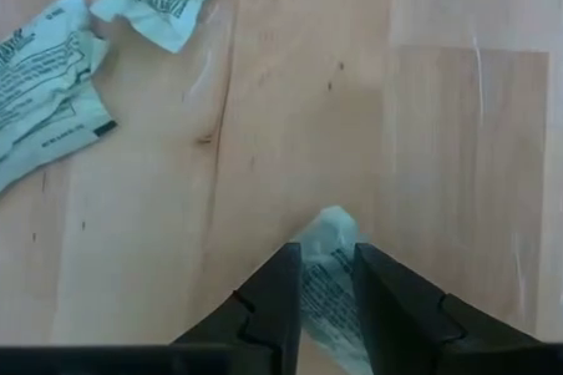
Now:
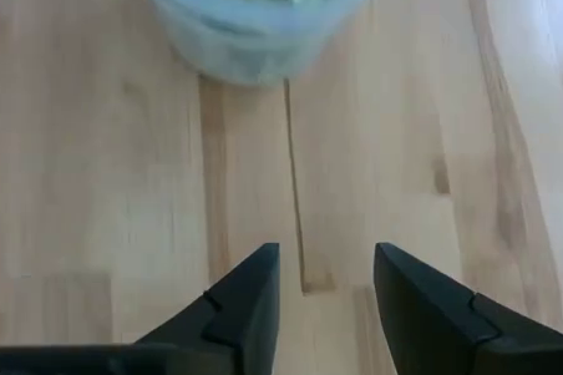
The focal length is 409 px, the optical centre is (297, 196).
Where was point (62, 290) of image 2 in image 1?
[471, 74]
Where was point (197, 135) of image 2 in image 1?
out of view
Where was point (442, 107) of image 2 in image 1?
out of view
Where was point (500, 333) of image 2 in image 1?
on the gripper
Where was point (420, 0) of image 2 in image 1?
out of view
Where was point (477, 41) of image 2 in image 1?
out of view
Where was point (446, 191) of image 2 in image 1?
out of view
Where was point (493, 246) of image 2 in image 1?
out of view
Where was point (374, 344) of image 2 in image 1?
out of view
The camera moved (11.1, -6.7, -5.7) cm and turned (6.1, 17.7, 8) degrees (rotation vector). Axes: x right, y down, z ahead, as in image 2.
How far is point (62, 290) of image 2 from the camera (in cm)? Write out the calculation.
Same point in image 1: (471, 74)
Lens distortion: small
Without the rotation = (471, 74) rotated by (-6.1, -17.7, -8) degrees = (319, 115)
Shift in x = 319 − 62 = 257 px
Pixels from centre = 319 − 297 = 22 px
Depth = (focal length × move right − pixels from centre × move ahead) ÷ shift = (409 × 11.1 − 22 × (-5.7)) ÷ 257 = (4539.9 − (-125.4)) ÷ 257 = 4665.3 ÷ 257 = 18.2 cm
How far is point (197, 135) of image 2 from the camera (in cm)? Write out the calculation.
Same point in image 1: out of view, so can't triangulate
Estimated depth ≈ 20.2 cm
